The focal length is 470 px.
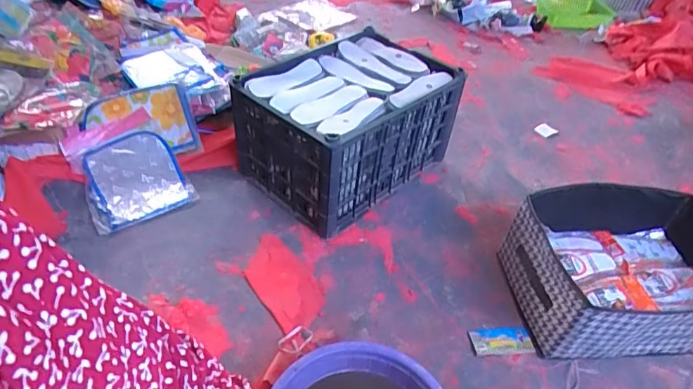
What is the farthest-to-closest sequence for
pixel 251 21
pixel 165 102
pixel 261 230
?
pixel 251 21 > pixel 165 102 > pixel 261 230

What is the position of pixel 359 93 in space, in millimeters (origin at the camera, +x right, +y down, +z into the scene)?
(31, -240, 1117)

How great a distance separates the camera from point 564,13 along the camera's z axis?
7.334 ft

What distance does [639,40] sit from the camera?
198.2 centimetres

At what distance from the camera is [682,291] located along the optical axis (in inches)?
39.81

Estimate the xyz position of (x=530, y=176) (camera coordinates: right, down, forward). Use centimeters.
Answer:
(53.9, -5.2, 137.9)

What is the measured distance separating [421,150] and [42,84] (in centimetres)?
106.6

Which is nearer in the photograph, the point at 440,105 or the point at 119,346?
the point at 119,346

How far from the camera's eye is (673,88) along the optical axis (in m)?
1.852

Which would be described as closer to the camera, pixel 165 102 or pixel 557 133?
pixel 165 102

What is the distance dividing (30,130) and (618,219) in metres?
1.434

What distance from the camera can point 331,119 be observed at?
1.004 metres

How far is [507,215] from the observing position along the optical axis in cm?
123.2

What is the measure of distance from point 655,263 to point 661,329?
0.892 feet

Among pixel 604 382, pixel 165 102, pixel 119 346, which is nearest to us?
pixel 119 346

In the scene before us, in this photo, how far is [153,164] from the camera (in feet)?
4.121

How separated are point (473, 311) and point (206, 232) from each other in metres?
0.628

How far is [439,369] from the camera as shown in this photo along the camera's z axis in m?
0.893

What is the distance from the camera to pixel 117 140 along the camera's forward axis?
1.270m

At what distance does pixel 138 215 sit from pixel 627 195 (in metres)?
1.152

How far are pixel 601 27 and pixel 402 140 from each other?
1476 millimetres

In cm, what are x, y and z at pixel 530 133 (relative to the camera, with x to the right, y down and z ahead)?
(58.5, -19.4, 150.3)

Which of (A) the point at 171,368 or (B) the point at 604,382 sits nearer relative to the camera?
(A) the point at 171,368
